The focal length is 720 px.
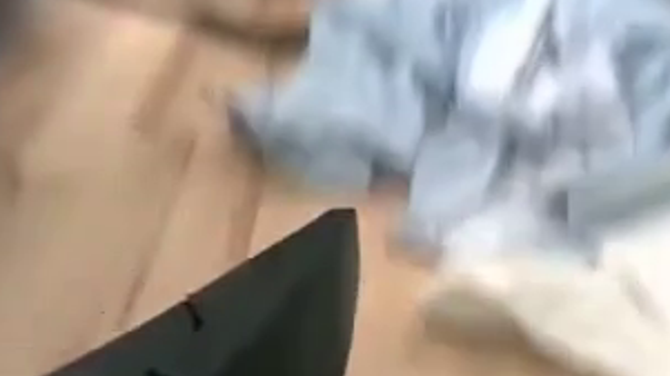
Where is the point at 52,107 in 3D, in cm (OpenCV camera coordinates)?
(-18.9, -5.6, 52.7)

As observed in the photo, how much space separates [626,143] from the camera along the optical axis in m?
0.488

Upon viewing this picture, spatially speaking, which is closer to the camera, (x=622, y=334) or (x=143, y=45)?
(x=622, y=334)

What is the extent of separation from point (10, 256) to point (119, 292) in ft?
0.204

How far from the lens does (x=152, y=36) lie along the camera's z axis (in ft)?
2.067

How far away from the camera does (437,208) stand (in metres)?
0.454

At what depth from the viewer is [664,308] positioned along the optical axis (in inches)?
15.19

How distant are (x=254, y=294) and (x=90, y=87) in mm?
508

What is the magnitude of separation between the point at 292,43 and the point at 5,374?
374mm

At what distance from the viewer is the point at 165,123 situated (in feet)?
1.719

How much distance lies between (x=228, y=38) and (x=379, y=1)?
0.141 meters

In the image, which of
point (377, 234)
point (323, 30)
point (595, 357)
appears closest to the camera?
point (595, 357)

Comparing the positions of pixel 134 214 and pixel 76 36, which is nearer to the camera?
pixel 134 214

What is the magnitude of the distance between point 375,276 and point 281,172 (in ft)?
0.348

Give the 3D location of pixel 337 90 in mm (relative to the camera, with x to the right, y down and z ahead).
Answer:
(3, -71, 526)

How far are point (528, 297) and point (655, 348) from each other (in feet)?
0.232

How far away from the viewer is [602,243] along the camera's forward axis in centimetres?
44.5

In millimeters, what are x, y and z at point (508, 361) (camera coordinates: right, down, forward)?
(87, 87, 361)

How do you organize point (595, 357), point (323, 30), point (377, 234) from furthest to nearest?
point (323, 30), point (377, 234), point (595, 357)

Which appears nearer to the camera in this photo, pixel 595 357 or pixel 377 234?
pixel 595 357

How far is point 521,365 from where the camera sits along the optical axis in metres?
0.358

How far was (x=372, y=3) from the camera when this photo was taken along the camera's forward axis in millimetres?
576

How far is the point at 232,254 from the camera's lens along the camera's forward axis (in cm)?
42.0
